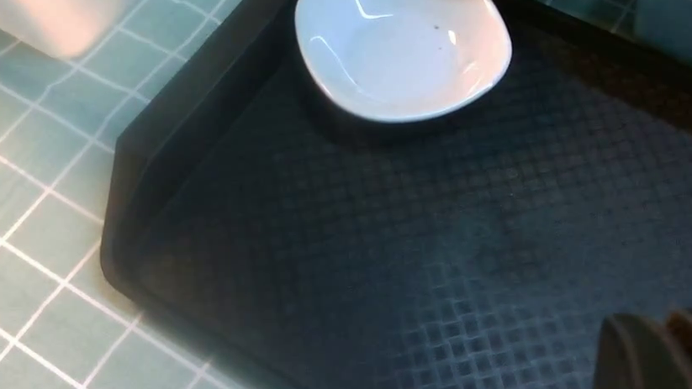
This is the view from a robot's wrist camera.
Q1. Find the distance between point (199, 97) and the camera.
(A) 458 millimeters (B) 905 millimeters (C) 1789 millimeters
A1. A

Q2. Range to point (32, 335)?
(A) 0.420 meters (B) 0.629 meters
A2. A

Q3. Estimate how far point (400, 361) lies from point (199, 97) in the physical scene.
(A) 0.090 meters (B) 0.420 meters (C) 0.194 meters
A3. C

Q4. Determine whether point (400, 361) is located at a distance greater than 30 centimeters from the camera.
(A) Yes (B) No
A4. A

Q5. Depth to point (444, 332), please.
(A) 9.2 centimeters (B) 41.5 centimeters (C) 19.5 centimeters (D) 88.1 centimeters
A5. B

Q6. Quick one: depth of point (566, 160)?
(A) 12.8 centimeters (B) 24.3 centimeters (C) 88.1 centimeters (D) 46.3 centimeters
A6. D

